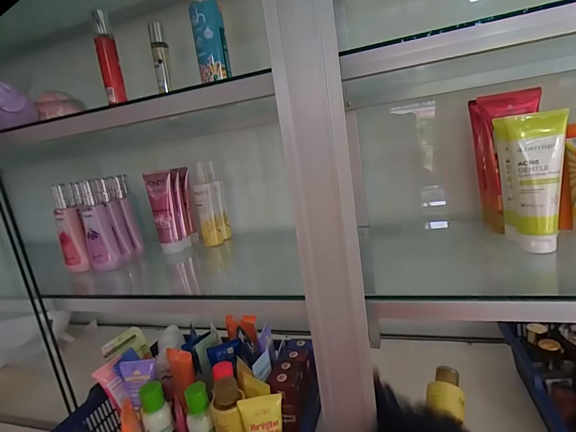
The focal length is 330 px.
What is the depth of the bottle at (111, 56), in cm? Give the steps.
Endpoints: (97, 8), (117, 103)
Actual size ≈ 14.8 cm
Apparent size = sqrt((117 - 97)^2 + (103 - 8)^2) = 97 px
Depth = focal length * actual size / apparent size = 330 * 14.8 / 97 = 50.4 cm
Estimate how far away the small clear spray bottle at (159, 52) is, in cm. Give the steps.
Endpoints: (154, 21), (167, 92)
Actual size ≈ 12.6 cm
Apparent size = sqrt((167 - 154)^2 + (92 - 21)^2) = 72 px
Depth = focal length * actual size / apparent size = 330 * 12.6 / 72 = 57.8 cm
